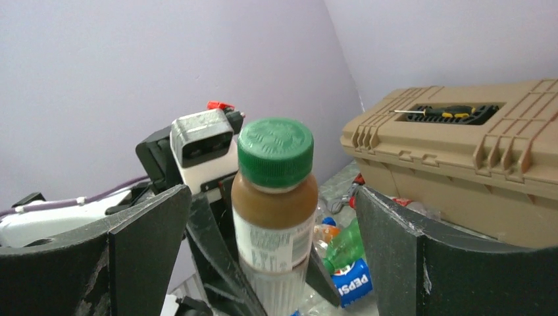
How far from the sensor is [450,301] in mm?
65

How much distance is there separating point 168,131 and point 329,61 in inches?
28.35

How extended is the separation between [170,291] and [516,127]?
2.728 ft

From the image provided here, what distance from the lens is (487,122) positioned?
0.43 metres

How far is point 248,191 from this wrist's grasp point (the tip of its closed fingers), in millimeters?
15

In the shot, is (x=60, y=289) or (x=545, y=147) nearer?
(x=60, y=289)

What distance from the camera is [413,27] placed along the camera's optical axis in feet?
2.25

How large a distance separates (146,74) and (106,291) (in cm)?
67.6

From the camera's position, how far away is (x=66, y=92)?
0.59m

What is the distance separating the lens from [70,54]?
23.18 inches

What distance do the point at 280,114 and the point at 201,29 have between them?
303mm

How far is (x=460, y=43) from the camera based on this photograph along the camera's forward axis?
0.62 meters

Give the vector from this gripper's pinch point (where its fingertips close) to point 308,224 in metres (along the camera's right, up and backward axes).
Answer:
(0.020, -0.021, -0.018)

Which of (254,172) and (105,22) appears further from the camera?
(105,22)

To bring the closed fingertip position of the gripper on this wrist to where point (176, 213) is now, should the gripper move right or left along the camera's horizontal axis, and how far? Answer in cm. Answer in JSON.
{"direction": "left", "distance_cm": 4.4}

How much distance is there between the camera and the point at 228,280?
0.666ft

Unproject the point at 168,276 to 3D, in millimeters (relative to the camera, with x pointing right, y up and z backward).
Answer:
(-50, -52, -122)

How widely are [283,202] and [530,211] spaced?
43.5 centimetres

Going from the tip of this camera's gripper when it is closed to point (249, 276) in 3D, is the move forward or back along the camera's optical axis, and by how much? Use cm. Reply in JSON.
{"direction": "forward", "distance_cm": 4.9}

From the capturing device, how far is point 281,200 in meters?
0.15

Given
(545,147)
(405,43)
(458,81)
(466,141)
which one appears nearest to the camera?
(545,147)

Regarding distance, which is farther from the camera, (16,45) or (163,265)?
(16,45)

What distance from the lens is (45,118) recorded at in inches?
22.87

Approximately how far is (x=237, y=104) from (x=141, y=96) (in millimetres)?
234

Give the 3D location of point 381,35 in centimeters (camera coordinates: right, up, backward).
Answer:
(26.5, 32.7, -76.9)

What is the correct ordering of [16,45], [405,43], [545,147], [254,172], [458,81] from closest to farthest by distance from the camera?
[254,172] < [545,147] < [16,45] < [458,81] < [405,43]

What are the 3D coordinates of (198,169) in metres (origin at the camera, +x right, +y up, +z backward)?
(-0.071, -0.011, -0.237)
